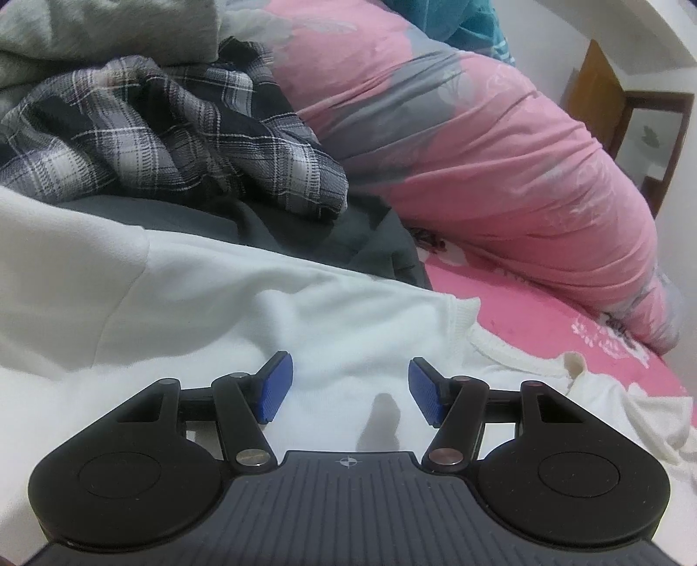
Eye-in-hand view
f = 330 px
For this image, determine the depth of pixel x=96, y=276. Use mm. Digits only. 81
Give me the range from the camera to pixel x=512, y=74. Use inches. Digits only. 12.0
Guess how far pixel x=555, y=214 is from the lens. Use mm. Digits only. 352
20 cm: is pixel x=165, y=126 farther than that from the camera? no
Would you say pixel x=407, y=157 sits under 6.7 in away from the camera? no
